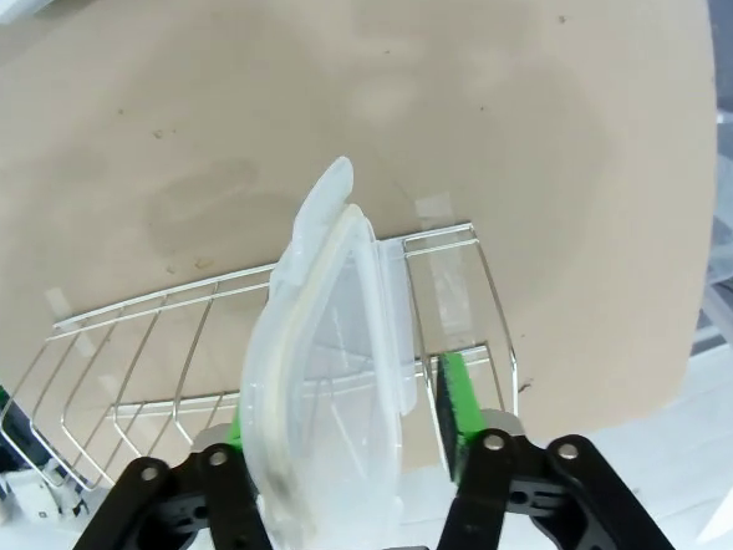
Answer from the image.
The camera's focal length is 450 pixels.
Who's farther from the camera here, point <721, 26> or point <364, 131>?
Point <721, 26>.
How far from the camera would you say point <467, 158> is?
About 0.211 m.
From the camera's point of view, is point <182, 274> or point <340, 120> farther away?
Point <182, 274>.
